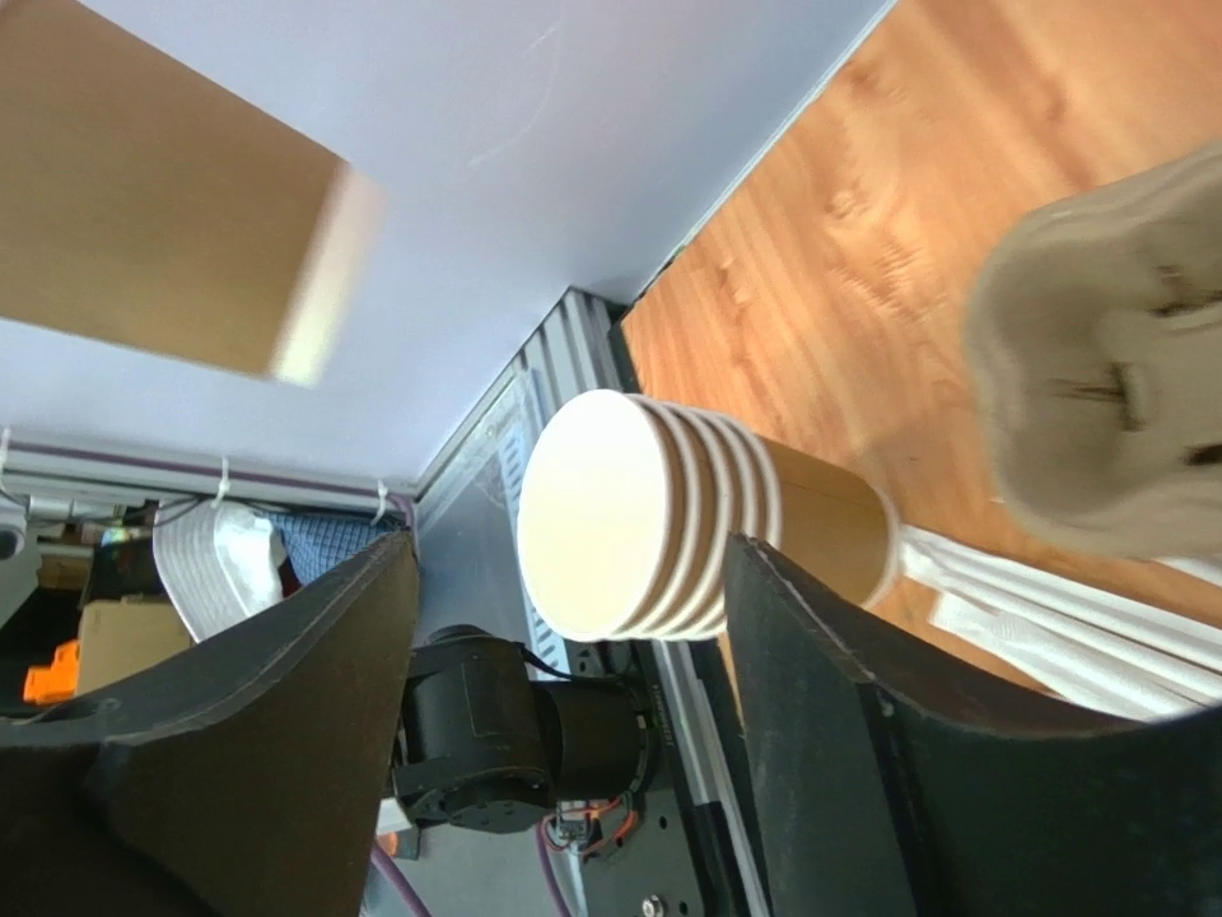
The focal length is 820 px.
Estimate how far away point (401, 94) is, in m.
0.452
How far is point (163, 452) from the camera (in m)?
0.677
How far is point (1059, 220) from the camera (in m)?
0.238
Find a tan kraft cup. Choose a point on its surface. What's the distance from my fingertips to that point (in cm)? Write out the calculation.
Where the fingertips would meet: at (566, 550), depth: about 14.9 cm
Tan kraft cup: at (130, 218), depth: about 18.6 cm
Ahead = object depth - fingertip depth = 18.6 - 14.9 = 3.7 cm
Right of the fingertips: about -10.0 cm
Down from the fingertips: about -7.1 cm
Distance = sqrt(ahead^2 + right^2 + down^2) = sqrt(3.7^2 + (-10.0)^2 + (-7.1)^2) = 12.8 cm
